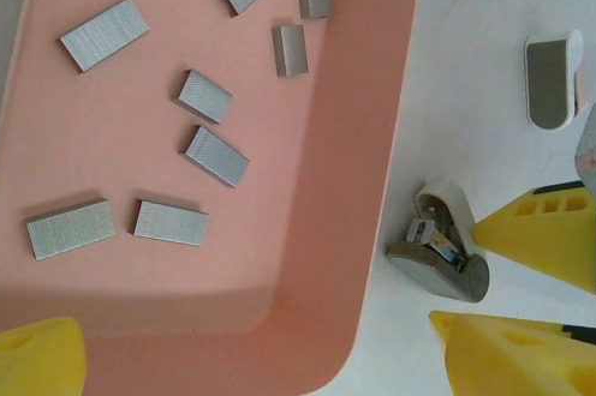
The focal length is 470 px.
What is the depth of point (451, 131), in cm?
27.6
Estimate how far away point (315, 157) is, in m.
0.202
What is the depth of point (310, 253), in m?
0.194
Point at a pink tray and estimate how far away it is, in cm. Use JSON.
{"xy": [242, 321], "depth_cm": 19.6}
